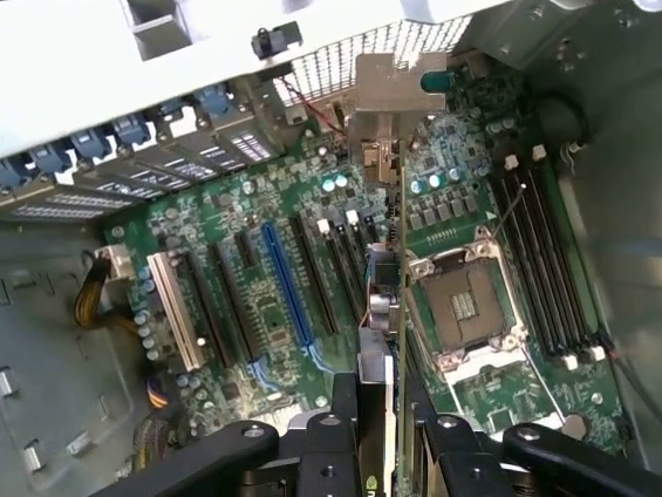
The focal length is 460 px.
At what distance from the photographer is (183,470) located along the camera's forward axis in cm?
8.6

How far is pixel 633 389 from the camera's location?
31.1 cm

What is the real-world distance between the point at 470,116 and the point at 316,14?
0.181 meters

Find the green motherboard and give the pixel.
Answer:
[204,365]

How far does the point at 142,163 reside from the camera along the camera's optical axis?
9.47 inches

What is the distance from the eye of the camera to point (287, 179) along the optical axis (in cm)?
33.3

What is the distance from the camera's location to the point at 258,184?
334mm

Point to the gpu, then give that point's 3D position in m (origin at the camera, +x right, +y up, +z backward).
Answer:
(387, 311), at (0.019, -0.021, -0.154)

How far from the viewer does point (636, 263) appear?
0.263m

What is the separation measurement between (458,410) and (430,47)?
0.248 m

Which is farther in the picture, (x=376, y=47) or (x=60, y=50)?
(x=60, y=50)

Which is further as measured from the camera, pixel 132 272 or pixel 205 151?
pixel 132 272

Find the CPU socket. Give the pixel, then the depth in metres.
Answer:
(466,299), 0.330 metres

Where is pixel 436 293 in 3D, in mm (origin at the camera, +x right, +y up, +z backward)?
(76, -33, -330)

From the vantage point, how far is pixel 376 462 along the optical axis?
136 mm

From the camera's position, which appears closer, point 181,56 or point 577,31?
point 181,56

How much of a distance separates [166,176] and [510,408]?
0.944 feet

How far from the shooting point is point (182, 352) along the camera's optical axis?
1.064 ft

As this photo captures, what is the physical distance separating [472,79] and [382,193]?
0.102 metres

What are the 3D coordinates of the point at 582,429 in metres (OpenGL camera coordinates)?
(0.185, -0.133, -0.327)
